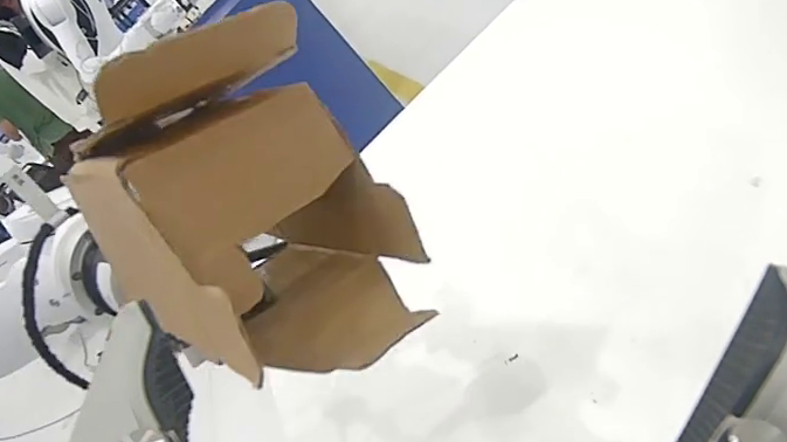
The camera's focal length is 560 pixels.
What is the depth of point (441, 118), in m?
0.71
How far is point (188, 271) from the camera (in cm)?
18.2
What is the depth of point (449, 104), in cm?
72.2
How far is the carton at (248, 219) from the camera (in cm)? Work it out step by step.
True size ≈ 12.7 cm
Edge pixels: (160, 42), (324, 371)
Size in the image = √((324 − 160)² + (371 − 42)²) = 368 px
Distance from the camera = focal length × true size ÷ size in the image = 560 × 12.7 ÷ 368 = 19.3 cm
